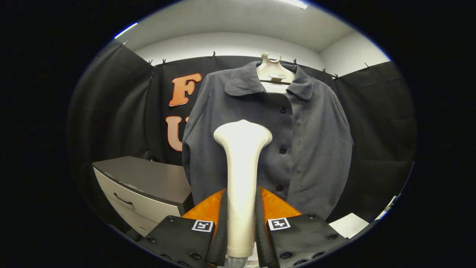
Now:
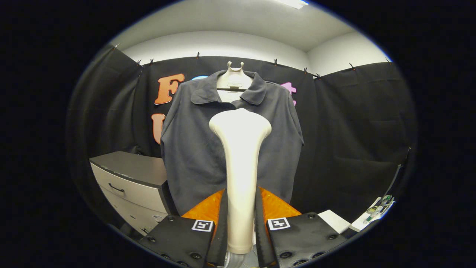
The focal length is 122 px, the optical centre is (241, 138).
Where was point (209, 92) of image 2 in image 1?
[251, 81]
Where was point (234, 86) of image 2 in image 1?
[277, 78]
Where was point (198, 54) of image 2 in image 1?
[214, 54]
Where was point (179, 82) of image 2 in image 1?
[196, 82]
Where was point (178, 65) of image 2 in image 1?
[193, 65]
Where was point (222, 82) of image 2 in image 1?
[261, 73]
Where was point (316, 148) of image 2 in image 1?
hidden
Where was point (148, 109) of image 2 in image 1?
[162, 111]
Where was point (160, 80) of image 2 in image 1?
[174, 81]
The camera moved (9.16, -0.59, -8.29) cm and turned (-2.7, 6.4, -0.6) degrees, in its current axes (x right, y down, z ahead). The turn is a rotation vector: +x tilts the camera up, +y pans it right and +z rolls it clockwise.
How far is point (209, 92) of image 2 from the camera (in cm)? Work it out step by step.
Match in image 1: (251, 81)
Lens distortion: too large to triangulate
Depth by eye ~ 33.8 cm
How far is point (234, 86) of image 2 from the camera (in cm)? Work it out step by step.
Match in image 1: (277, 78)
Lens distortion: too large to triangulate
Depth by eye ~ 37.6 cm
